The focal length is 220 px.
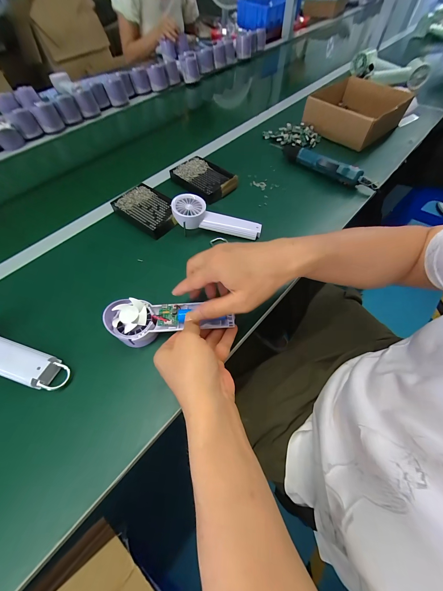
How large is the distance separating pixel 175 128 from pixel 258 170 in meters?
0.74

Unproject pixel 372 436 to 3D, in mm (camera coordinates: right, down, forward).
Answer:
(166, 156, 244)

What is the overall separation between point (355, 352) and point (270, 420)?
0.656ft

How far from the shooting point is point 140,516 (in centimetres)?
34.0

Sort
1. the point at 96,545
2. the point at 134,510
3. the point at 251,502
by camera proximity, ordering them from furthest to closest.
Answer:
1. the point at 134,510
2. the point at 96,545
3. the point at 251,502

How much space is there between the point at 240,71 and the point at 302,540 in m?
1.66

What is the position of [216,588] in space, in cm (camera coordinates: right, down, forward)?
(-0.4, 21.7, 16.4)

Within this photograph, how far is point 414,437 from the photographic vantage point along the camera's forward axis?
21.6 centimetres

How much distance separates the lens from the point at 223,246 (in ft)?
0.89

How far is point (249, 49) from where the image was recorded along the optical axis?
1.02 metres

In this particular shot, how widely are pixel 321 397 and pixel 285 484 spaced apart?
15.2cm

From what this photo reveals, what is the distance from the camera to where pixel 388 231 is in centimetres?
32.4

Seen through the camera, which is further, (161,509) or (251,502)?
(161,509)

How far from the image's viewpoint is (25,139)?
0.66 meters

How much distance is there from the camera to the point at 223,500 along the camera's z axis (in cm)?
17.8

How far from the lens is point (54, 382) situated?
29.3 cm

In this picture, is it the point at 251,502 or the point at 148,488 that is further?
the point at 148,488

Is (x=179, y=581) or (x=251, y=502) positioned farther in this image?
(x=179, y=581)

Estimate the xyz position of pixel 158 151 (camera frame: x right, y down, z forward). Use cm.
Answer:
(-29.4, -67.2, 102.8)

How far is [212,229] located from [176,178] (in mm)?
197

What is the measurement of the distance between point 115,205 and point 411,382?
58.2 cm

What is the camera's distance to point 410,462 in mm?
208

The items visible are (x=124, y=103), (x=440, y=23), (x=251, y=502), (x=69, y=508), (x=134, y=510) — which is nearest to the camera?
(x=251, y=502)
